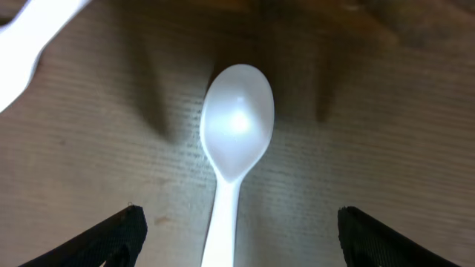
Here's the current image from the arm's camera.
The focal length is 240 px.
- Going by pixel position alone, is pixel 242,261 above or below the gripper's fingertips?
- below
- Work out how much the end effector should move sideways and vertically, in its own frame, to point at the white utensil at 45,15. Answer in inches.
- 3.0 in left and 2.9 in up
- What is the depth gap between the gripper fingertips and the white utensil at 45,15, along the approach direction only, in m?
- ~0.036 m
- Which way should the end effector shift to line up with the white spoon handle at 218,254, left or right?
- left
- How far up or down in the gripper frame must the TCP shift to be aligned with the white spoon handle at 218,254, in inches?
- 2.7 in down
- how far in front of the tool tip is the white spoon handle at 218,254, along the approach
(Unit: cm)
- ~3.7 cm
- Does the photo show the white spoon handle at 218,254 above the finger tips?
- no
